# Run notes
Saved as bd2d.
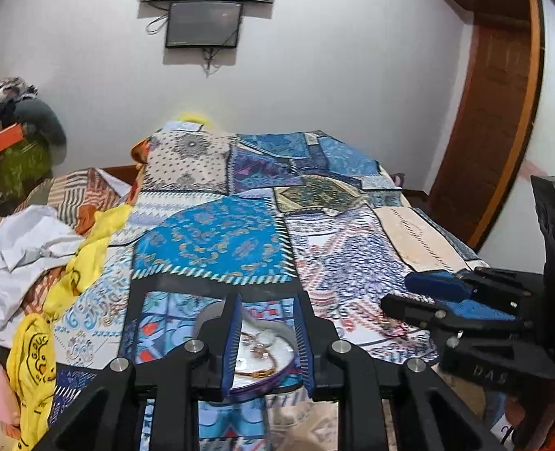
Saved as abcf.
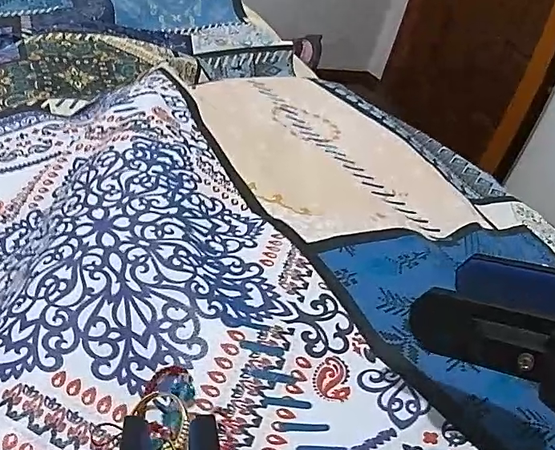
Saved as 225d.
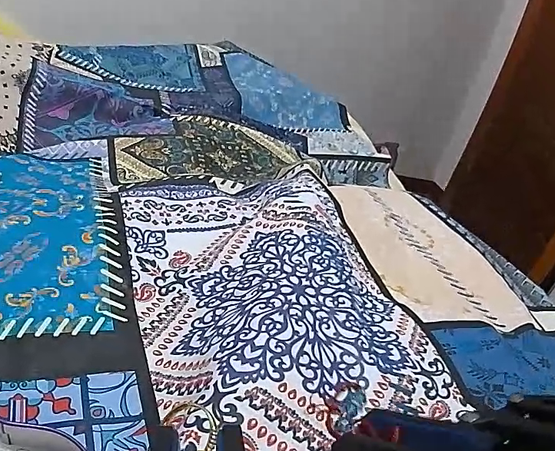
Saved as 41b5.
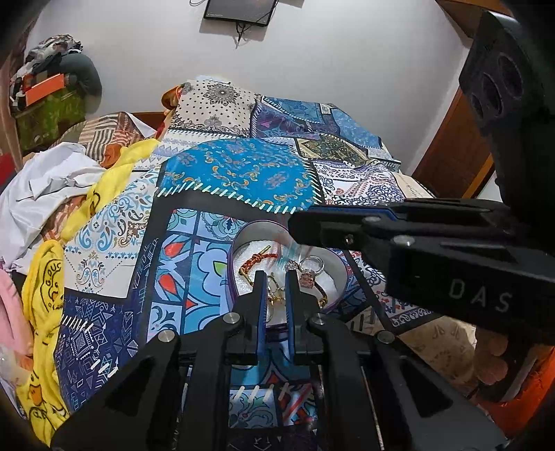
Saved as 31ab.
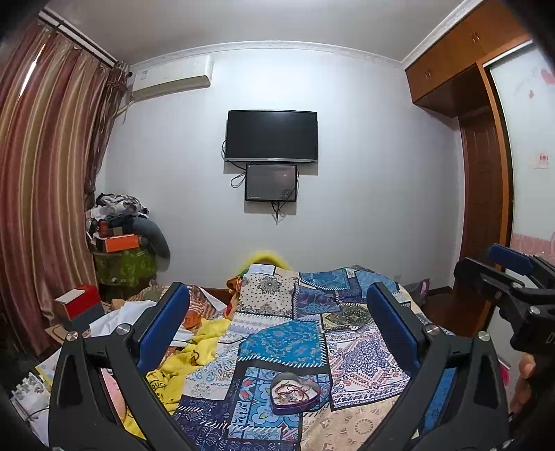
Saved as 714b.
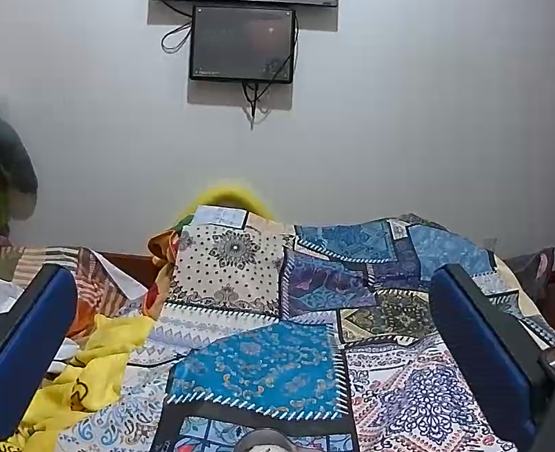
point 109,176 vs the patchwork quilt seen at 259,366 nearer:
the patchwork quilt seen at 259,366
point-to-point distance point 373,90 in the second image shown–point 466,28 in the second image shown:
619 mm
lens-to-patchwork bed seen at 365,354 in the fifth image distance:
394 mm
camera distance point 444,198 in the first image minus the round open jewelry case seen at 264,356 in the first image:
1690 mm
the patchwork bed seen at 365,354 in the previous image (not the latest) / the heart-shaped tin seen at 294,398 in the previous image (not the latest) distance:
194 mm
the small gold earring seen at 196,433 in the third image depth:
165 mm
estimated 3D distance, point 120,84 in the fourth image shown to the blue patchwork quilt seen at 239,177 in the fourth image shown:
1490 mm
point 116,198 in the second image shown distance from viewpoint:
188 mm
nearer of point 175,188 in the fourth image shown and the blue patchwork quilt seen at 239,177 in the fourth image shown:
point 175,188 in the fourth image shown
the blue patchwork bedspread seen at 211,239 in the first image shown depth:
360 mm
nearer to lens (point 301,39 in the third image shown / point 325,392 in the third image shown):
point 325,392 in the third image shown
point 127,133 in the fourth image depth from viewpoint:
652 mm
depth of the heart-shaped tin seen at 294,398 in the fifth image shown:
301 mm
